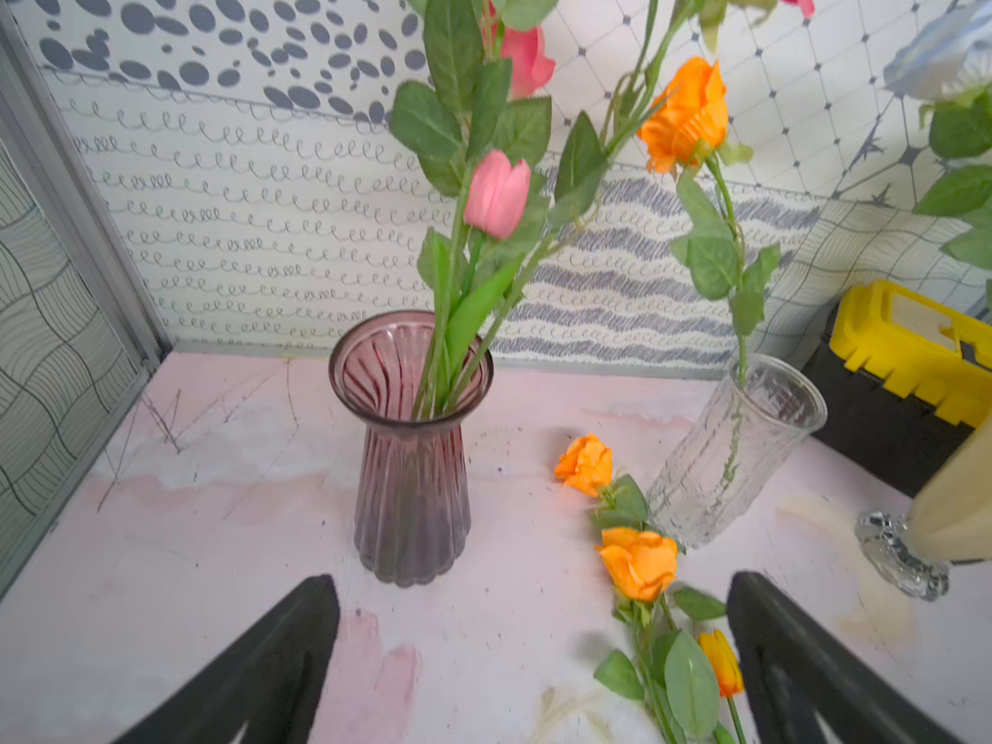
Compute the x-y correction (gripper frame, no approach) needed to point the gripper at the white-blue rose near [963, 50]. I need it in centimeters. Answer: Right 25.8 cm, up 13.1 cm.
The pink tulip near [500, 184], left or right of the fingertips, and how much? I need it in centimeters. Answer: Left 1.7 cm.
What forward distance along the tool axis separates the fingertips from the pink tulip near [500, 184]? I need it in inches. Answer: Roughly 7.2 in.
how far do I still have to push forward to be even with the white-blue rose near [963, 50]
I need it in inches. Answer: Roughly 9.4 in.
